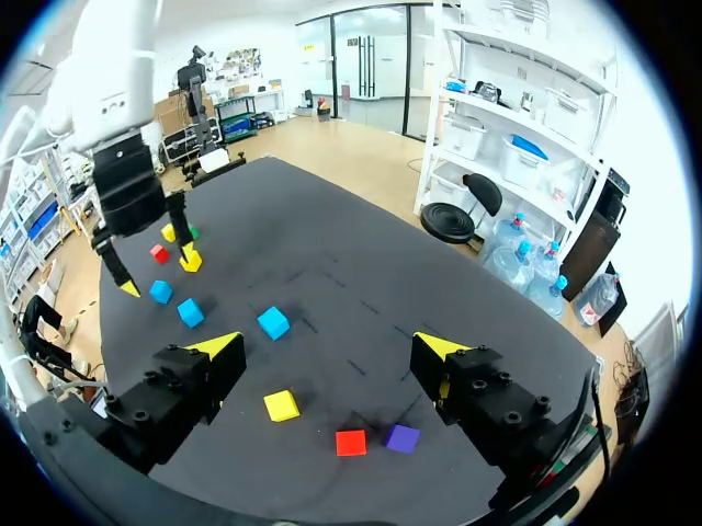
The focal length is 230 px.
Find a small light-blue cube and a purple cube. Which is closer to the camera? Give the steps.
Small light-blue cube: pixel (274, 322), depth ~ 29.3 cm
Purple cube: pixel (403, 437), depth ~ 18.3 cm
Compare the depths: 18.3 < 29.3
Closer to the camera: purple cube
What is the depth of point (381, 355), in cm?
28.6
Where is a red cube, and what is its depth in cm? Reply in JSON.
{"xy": [349, 441], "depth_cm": 18.6}
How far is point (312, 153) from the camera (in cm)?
257.2
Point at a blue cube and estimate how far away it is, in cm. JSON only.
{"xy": [191, 315], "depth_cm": 29.8}
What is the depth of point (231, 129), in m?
3.068
